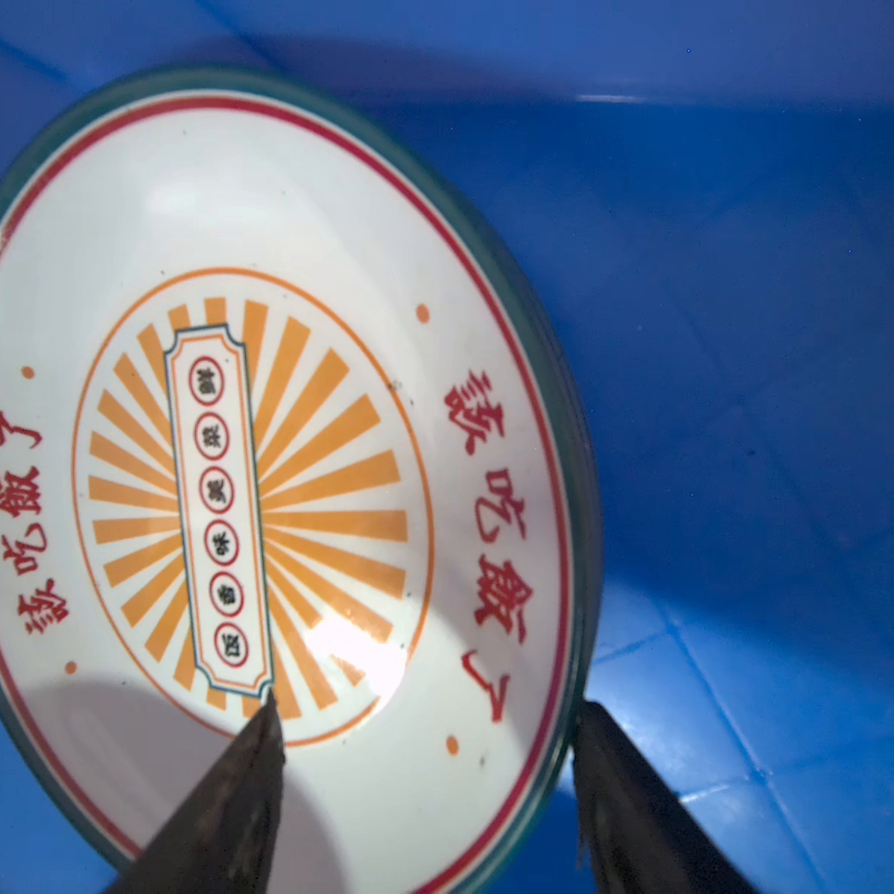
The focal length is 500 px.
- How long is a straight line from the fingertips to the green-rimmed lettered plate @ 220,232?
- 11.5 centimeters.
